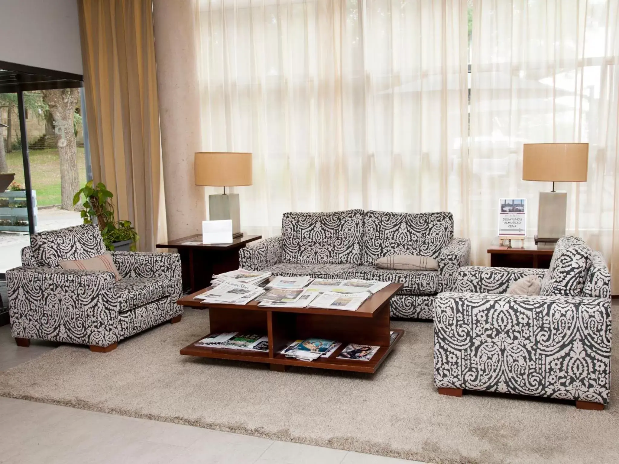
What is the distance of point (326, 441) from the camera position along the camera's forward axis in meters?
2.78

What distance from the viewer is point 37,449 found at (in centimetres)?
284

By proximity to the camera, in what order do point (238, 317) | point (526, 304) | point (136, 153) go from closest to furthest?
point (526, 304), point (238, 317), point (136, 153)

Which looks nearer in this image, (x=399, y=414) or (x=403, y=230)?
(x=399, y=414)

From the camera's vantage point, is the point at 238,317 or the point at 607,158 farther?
the point at 607,158

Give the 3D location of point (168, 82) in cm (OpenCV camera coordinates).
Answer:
(-139, -147, 593)

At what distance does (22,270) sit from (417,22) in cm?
390

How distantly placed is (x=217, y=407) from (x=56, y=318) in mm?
1639

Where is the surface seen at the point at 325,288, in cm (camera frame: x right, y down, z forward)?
(10, 36, 389)

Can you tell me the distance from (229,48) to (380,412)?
4.24m

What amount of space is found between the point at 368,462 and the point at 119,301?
2.27 metres

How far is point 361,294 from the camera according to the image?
146 inches

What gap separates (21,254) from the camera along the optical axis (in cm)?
449

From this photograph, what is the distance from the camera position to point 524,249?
454 cm

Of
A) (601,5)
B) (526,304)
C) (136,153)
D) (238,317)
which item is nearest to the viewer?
(526,304)

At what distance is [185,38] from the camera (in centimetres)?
592

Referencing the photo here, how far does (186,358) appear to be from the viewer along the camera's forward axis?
13.0ft

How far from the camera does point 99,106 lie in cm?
646

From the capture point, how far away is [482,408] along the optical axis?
305 centimetres

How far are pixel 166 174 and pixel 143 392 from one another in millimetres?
3028

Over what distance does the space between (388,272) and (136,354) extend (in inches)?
75.8

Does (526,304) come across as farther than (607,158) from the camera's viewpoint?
No

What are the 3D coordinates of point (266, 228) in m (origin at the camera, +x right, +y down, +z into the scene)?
(-0.44, -0.03, 6.18)
